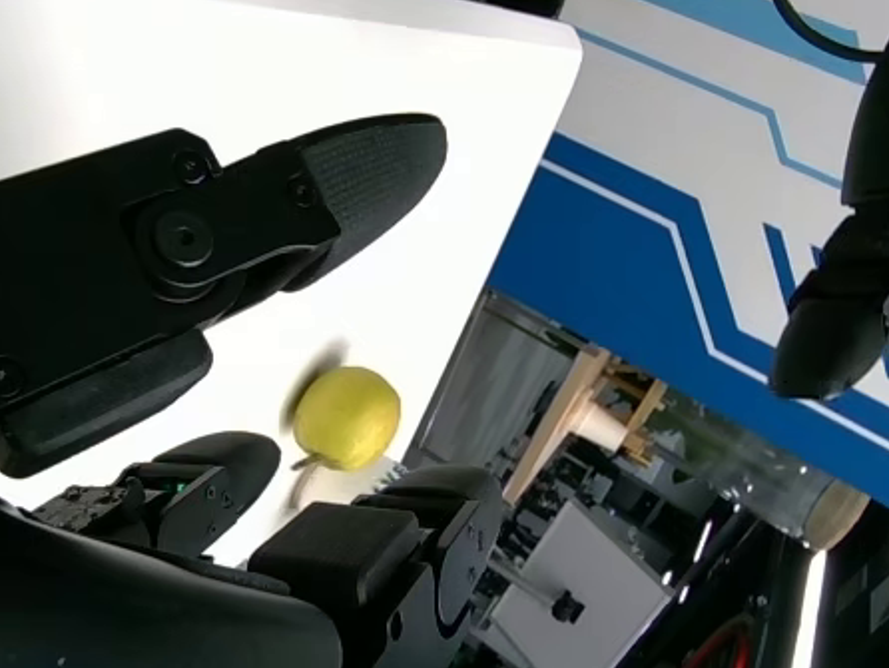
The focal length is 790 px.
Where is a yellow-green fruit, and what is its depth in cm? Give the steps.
Pixel: (349, 409)
Edge pixels: (319, 461), (376, 374)
Size in the image = sqrt((376 - 319)^2 + (461 - 374)^2) = 104 px
Actual size ≈ 7.1 cm
Depth = focal length * actual size / size in the image = 790 * 7.1 / 104 = 53.9 cm
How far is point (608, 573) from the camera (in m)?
1.719
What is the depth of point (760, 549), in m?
4.818
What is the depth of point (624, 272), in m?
1.200
